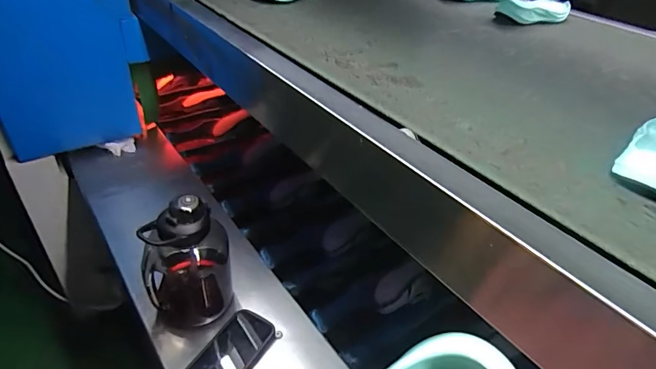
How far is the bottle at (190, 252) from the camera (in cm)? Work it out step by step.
Edges: (187, 193), (186, 328)
Real span ≈ 22.1 cm
Apparent span = sqrt((187 - 186)^2 + (328 - 193)^2) = 135 px
Focal length ≈ 420 px
Distance from the camera = focal length * real span / apparent span = 420 * 22.1 / 135 = 68.8 cm
